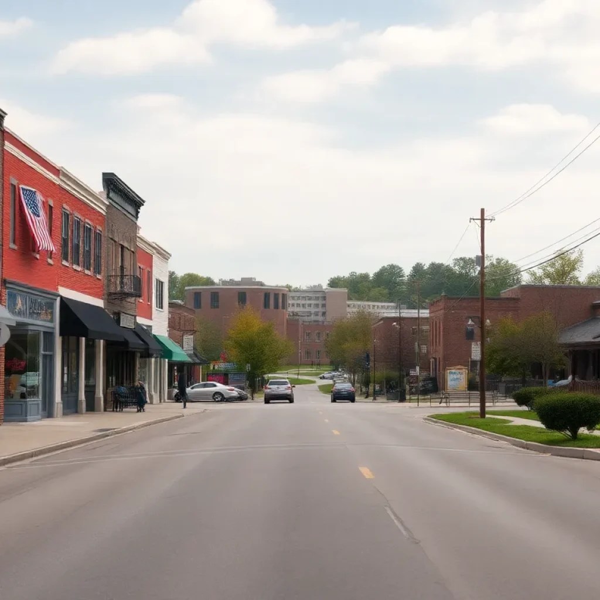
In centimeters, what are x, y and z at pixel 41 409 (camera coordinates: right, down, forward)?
(-923, 393, 3219)

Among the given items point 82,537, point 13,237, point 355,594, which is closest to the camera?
point 355,594

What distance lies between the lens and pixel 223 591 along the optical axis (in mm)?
7094

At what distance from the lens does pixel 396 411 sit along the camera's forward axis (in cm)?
4803

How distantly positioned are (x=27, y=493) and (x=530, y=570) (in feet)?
27.4

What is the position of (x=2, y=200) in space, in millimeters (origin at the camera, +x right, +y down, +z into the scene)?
(-9312, -3110, 28188)

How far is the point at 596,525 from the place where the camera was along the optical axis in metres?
10.5

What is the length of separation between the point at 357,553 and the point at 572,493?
238 inches

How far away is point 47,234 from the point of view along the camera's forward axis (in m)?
31.3

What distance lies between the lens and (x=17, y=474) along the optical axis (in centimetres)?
1664

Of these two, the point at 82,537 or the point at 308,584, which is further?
the point at 82,537

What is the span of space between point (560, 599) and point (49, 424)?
993 inches

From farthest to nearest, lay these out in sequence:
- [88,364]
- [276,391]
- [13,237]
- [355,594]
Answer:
1. [276,391]
2. [88,364]
3. [13,237]
4. [355,594]

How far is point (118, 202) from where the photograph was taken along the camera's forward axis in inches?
1710

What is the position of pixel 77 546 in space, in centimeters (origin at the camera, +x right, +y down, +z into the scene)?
(-223, 247, 902)

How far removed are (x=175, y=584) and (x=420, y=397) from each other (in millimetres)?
72090

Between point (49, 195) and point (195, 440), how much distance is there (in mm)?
13300

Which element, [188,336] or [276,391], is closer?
[276,391]

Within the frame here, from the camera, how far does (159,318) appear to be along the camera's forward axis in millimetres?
56312

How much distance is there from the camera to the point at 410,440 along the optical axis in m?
24.2

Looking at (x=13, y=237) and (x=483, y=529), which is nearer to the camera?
(x=483, y=529)

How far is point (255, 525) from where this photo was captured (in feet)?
33.3

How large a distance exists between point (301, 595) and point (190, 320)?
73.1 metres
